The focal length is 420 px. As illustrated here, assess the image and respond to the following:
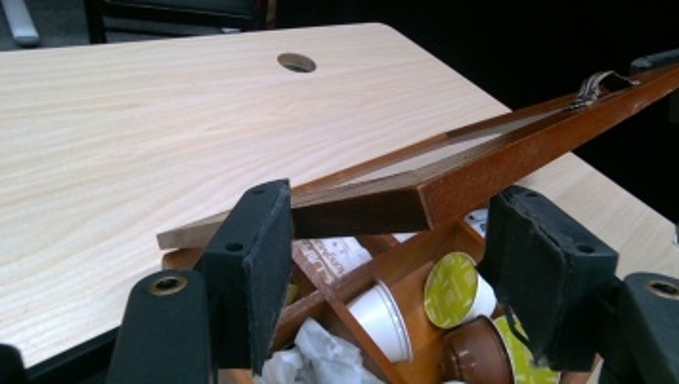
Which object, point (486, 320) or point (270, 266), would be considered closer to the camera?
point (270, 266)

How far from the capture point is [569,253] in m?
0.063

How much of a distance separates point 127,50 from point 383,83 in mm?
301

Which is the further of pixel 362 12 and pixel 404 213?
pixel 362 12

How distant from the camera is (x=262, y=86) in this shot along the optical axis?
1.538 feet

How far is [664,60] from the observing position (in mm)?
245

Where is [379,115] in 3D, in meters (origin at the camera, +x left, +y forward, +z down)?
(-0.048, 0.488, -0.090)

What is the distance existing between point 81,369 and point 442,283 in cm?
25.9

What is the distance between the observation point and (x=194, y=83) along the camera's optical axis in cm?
44.0

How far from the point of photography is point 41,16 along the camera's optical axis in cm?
157.6

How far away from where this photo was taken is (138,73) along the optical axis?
0.426 m

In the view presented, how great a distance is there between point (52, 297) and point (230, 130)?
203 mm

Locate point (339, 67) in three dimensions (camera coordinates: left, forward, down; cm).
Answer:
(-0.1, 54.9, -16.4)

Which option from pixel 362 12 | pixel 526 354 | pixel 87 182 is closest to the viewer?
pixel 526 354

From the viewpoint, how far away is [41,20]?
1.556 m

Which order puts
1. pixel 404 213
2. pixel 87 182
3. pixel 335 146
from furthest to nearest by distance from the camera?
pixel 335 146 → pixel 87 182 → pixel 404 213

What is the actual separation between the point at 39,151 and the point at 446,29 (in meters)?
1.145

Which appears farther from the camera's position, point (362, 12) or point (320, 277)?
point (362, 12)

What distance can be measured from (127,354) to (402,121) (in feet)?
1.523

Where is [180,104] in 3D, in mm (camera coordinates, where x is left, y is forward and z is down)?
(153, 408, -85)

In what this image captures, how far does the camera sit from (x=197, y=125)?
393 millimetres

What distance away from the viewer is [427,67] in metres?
0.622

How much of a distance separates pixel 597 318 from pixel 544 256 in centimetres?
1.2
